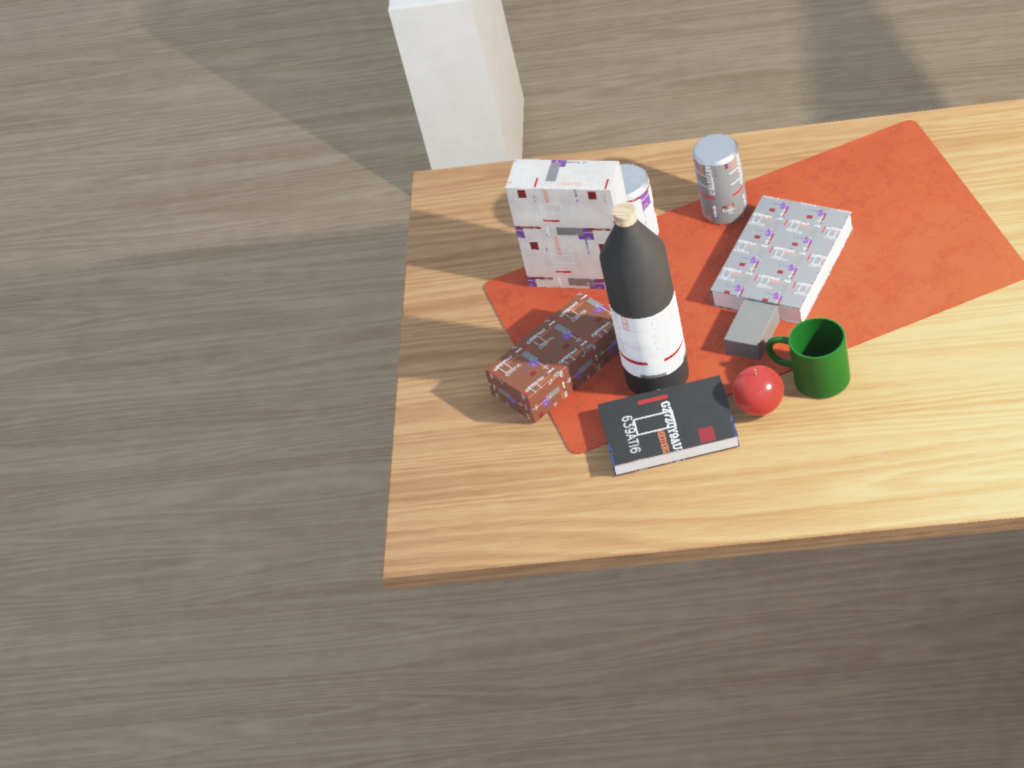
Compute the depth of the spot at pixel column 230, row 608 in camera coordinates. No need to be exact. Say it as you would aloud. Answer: four hundred fifty-three centimetres
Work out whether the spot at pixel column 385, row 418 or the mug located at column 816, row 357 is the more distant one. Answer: the spot at pixel column 385, row 418
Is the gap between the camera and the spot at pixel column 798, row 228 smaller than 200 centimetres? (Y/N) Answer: N
